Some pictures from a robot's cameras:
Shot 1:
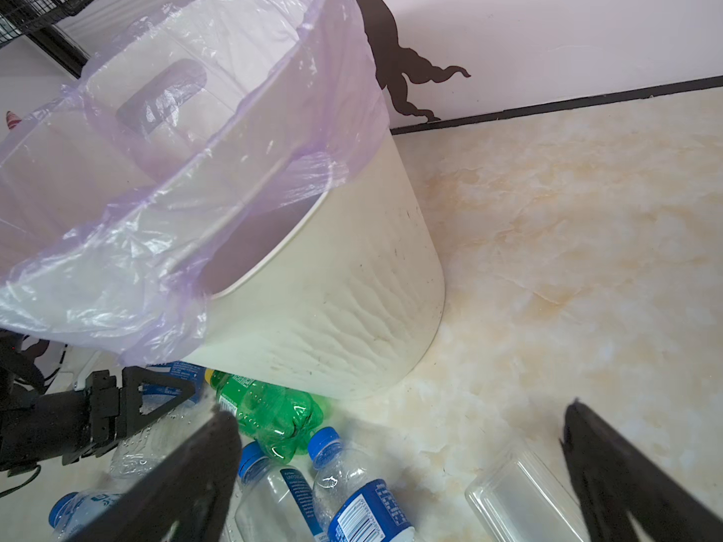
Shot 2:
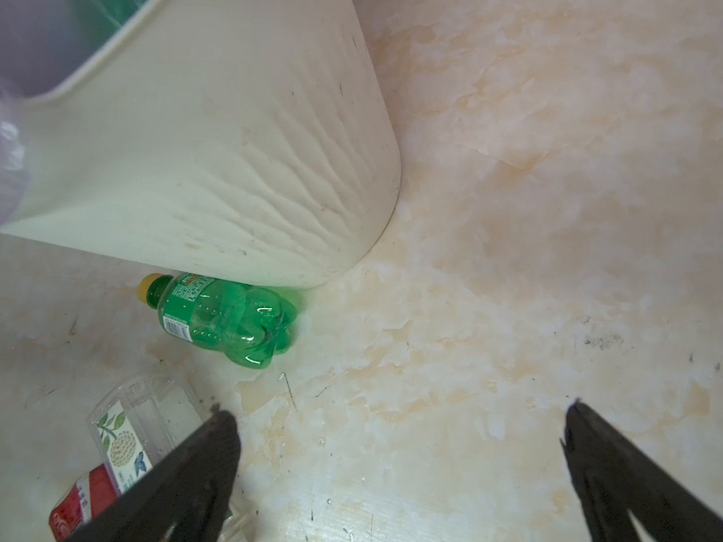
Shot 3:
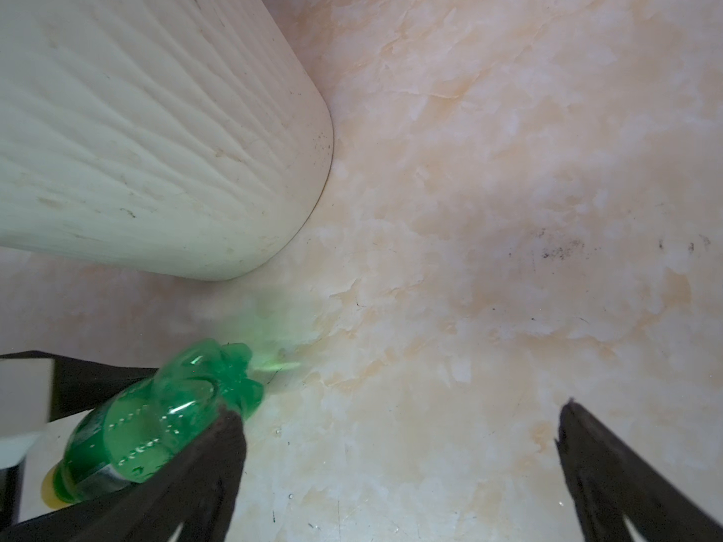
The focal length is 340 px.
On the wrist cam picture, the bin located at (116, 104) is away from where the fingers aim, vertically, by 7 cm up.
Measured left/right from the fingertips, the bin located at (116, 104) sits 13 cm left.
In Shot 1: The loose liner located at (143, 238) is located 11 cm from the end effector's fingertips.
